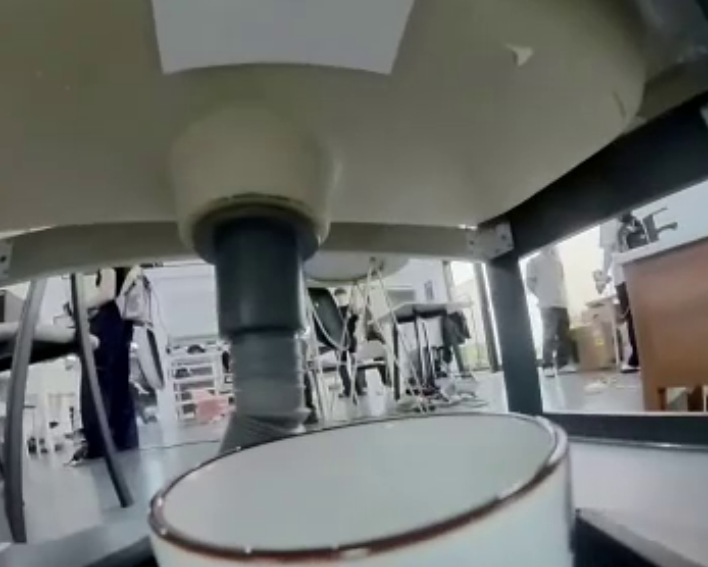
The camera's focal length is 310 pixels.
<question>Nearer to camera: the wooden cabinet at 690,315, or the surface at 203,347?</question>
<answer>The wooden cabinet at 690,315</answer>
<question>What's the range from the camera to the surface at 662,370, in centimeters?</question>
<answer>About 54.0 centimeters</answer>
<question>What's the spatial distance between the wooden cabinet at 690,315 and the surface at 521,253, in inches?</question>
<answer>About 22.9 inches</answer>
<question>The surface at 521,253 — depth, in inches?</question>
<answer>About 15.6 inches</answer>
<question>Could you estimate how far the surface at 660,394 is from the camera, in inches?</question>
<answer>About 21.2 inches</answer>
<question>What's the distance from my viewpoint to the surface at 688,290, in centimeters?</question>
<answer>About 49.7 centimeters</answer>
